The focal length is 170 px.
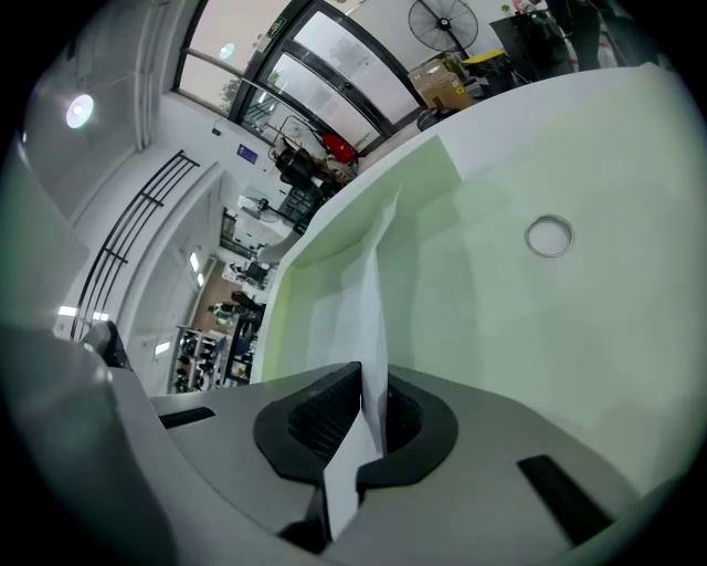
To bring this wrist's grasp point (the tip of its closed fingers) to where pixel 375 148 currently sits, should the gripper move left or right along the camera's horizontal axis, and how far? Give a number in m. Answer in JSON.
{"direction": "right", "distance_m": 0.239}

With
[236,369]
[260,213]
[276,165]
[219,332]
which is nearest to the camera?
[276,165]

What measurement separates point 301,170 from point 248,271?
3.784m

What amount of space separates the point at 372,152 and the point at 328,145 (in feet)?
2.657

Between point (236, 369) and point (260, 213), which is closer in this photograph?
point (236, 369)

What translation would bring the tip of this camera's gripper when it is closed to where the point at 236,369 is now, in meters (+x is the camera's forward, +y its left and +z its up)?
(2.404, 2.365, -1.625)

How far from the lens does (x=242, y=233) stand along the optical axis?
15.762 feet

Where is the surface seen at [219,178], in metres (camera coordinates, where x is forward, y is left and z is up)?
(2.645, 3.130, 2.255)

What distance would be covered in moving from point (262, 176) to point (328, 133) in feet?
5.350

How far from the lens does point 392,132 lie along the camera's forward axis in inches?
87.58

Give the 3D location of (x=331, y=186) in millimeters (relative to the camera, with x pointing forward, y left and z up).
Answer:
(2175, 430, 1356)

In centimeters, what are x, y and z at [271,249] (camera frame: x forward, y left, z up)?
(115.2, 68.2, 24.1)

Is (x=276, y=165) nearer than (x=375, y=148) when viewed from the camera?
Yes

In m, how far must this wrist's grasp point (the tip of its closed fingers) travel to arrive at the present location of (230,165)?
4.463

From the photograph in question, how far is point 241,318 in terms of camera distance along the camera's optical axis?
1200 millimetres

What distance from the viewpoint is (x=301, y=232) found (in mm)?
1335

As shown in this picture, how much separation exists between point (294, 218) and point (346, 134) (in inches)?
83.63

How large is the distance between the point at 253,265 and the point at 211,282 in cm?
235.9

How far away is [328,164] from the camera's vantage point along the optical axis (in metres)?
2.433

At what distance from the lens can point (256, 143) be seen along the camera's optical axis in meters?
2.300

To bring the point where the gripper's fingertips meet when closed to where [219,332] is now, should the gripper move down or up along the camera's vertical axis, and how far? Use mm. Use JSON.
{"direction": "down", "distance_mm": 1679}

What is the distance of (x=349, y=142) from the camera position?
2.479 meters

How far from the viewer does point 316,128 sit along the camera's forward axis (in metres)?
2.237

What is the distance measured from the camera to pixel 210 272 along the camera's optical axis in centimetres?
491.4

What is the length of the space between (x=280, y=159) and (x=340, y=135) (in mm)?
1438

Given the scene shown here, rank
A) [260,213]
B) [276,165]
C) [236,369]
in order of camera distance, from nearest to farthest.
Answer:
[276,165] < [236,369] < [260,213]
